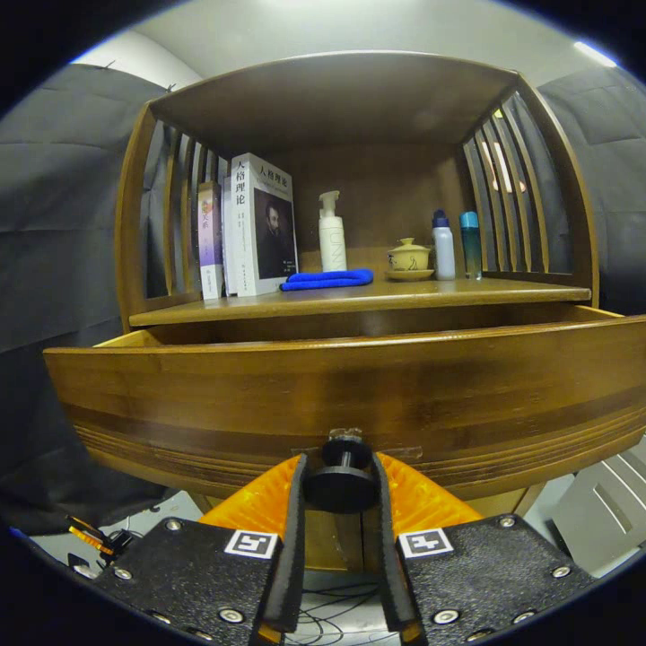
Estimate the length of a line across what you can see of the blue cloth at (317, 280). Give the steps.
True size ≈ 14.3 cm
Edge pixels: (281, 283), (373, 276)
Apparent size = sqrt((373 - 281)^2 + (283 - 276)^2) = 92 px
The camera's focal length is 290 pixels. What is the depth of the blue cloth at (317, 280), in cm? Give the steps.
Distance = focal length * true size / apparent size = 290 * 14.3 / 92 = 45.1 cm
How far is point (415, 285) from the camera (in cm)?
35.7
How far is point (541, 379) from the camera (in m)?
0.131
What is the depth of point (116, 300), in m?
0.725
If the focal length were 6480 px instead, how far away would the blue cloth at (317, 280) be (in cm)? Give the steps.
Distance = focal length * true size / apparent size = 6480 * 14.3 / 92 = 1007.2 cm
